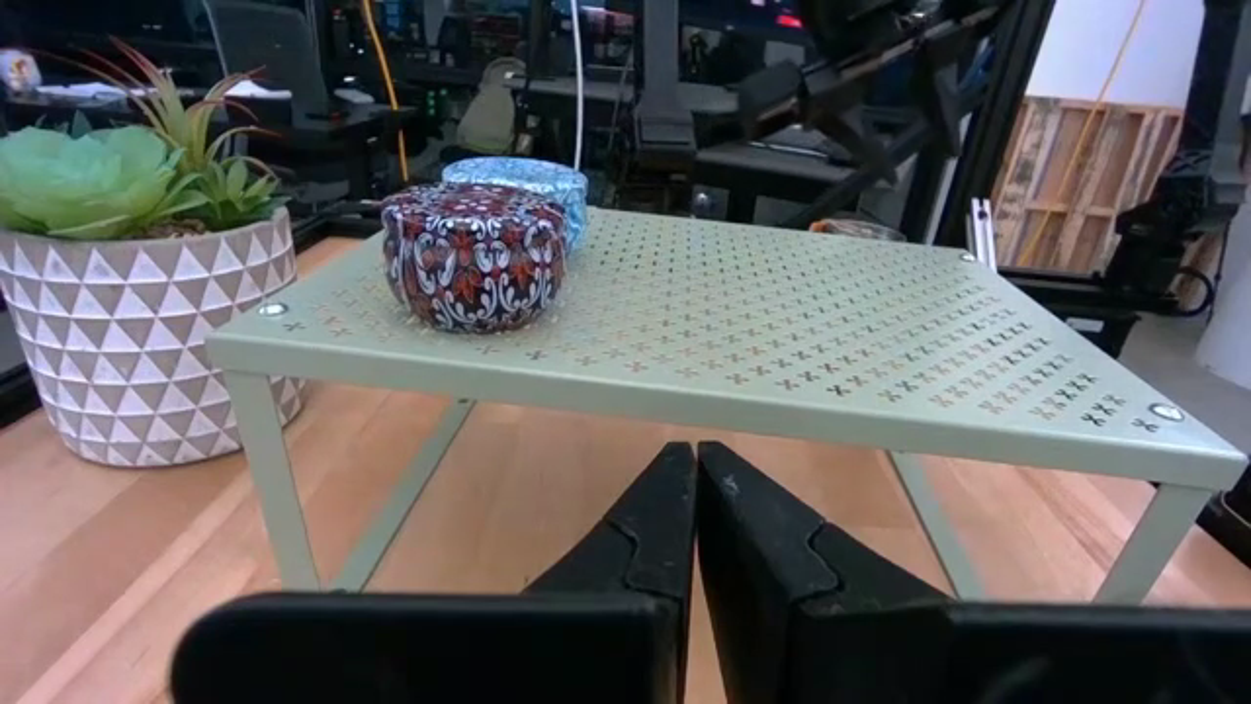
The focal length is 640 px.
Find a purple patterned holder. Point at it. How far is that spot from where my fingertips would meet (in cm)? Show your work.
Where the fingertips would meet: at (689, 468), depth ≈ 11.0 cm
Purple patterned holder: at (475, 235), depth ≈ 18.2 cm
Forward = object depth - fingertip depth = 18.2 - 11.0 = 7.2 cm
Right of the fingertips ≈ -5.5 cm
Down from the fingertips ≈ -5.4 cm
Straight-line distance = √(forward² + right² + down²) = √(7.2² + (-5.5)² + (-5.4)²) = 10.5 cm
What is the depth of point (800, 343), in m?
0.223
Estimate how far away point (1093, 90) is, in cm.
238.7
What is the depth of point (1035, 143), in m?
2.483
